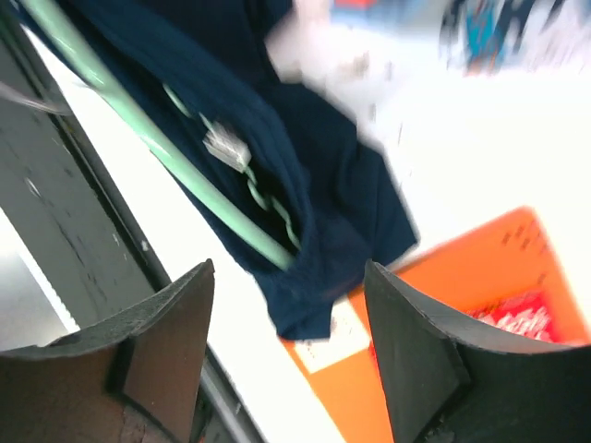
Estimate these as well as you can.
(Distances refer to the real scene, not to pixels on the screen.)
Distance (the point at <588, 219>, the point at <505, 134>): 0.135m
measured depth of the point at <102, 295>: 0.445m
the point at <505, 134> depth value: 0.389m
